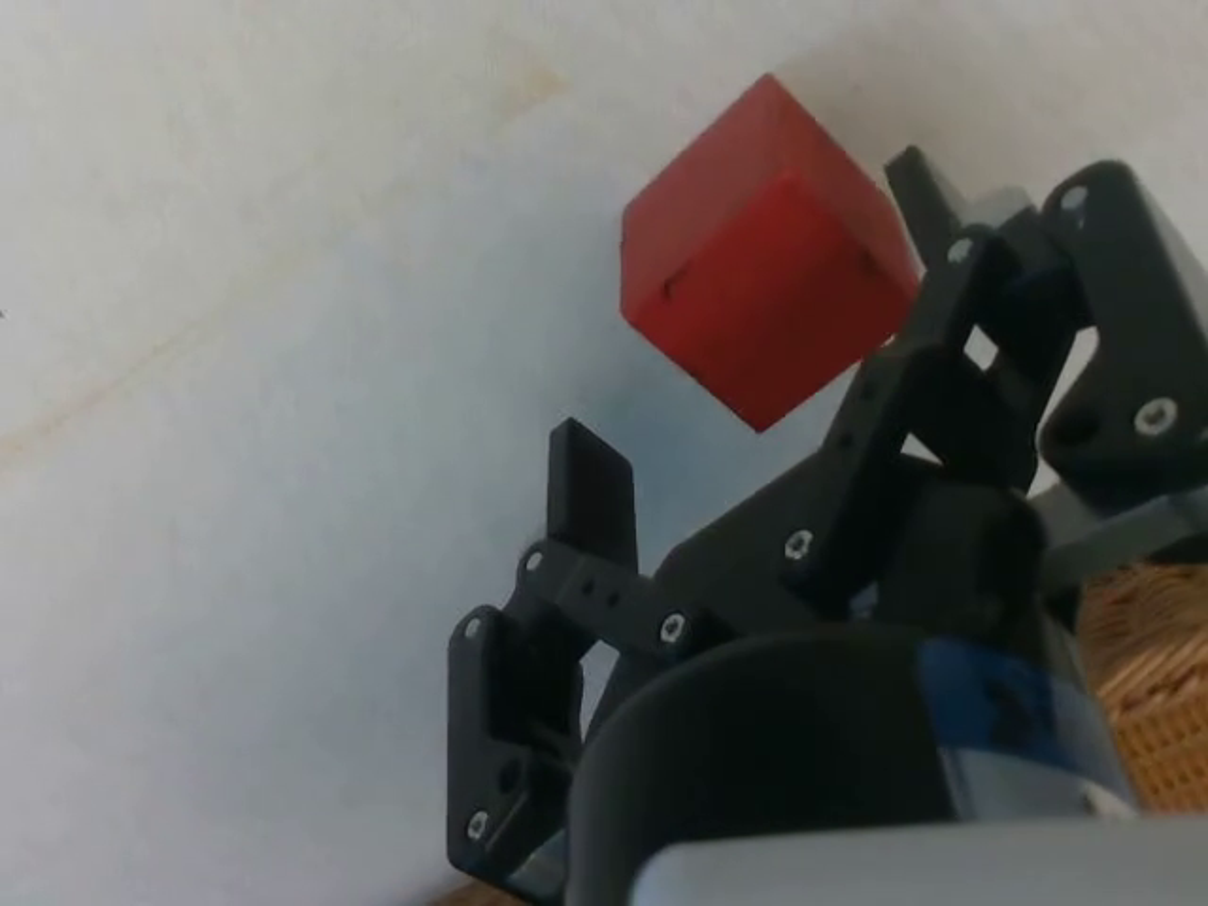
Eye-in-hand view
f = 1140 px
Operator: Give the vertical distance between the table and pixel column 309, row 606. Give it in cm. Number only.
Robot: 0.0
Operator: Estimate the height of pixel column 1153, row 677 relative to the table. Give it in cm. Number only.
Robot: 6.0
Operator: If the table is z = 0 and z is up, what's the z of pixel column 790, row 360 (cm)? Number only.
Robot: 4.9
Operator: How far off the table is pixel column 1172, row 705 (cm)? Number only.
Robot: 6.0
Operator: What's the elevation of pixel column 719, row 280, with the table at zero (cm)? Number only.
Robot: 5.0
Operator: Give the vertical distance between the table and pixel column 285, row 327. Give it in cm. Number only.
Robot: 0.0
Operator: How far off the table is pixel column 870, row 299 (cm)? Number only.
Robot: 5.0
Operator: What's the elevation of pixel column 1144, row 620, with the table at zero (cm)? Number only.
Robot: 3.7
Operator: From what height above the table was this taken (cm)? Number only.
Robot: 26.4
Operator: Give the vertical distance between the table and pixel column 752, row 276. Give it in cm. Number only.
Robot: 5.0
